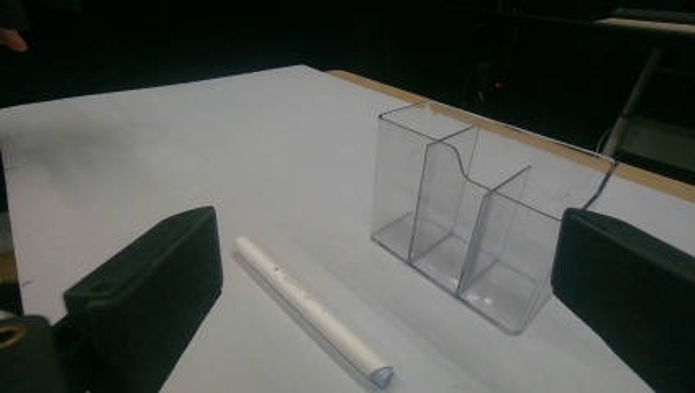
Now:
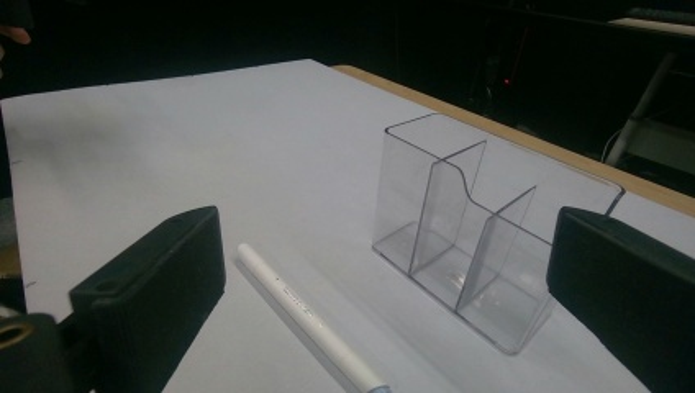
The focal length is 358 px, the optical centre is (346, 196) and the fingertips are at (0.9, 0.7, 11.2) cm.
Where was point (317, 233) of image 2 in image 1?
[314, 226]
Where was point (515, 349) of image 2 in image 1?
[518, 329]
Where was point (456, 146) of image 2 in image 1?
[451, 129]
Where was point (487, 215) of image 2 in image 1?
[484, 192]
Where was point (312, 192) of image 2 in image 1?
[308, 188]
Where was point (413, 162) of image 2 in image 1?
[409, 145]
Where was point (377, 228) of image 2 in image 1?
[375, 218]
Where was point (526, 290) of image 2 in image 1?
[526, 273]
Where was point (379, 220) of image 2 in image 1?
[377, 210]
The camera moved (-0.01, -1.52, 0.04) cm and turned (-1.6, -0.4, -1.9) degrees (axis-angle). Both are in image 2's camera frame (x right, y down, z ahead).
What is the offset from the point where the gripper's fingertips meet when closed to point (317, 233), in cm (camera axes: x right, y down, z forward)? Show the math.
Same point in image 1: (314, 226)
Lens distortion: small
With the camera's turn undone = (314, 226) rotated by (1.6, 0.4, 1.9) degrees = (316, 215)
Disparity in y = 215 - 233 = -18 px
Pixels from centre = 215 - 196 = 19 px
Depth = (focal length · move down - pixels from centre · move ahead) / disparity = (358 · (-1.52) - 19 · 0.04) / (-18) = (-544.16 - 0.76) / (-18) = -544.92 / (-18) = 30.3 cm
Right of the camera = (x - centre x) · depth / focal length = (317 - 346) · 30.3 / 358 = -2.5 cm
Down from the camera = (y - centre y) · depth / focal length = (233 - 196) · 30.3 / 358 = 3.1 cm
From the fingertips = (right, down, depth) - fingertips = (-2.5, 3.1, 30.3) - (0.9, 0.7, 11.2) = (-3.4, 2.4, 19.1) cm
If I closed now, would that point be between the fingertips? no
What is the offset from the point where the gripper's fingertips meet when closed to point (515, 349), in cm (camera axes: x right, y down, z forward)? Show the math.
Same point in image 1: (518, 329)
Lens distortion: small
With the camera's turn undone = (518, 329) rotated by (1.6, 0.4, 1.9) degrees = (515, 324)
Disparity in y = 324 - 349 = -25 px
Pixels from centre = 324 - 196 = 128 px
Depth = (focal length · move down - pixels from centre · move ahead) / disparity = (358 · (-1.52) - 128 · 0.04) / (-25) = (-544.16 - 5.12) / (-25) = -549.28 / (-25) = 22.0 cm
Right of the camera ≈ 10.5 cm
Down from the camera ≈ 9.5 cm
From the fingertips = (right, down, depth) - fingertips = (10.5, 9.5, 22.0) - (0.9, 0.7, 11.2) = (9.6, 8.8, 10.8) cm
If I closed now, would that point be between the fingertips? no
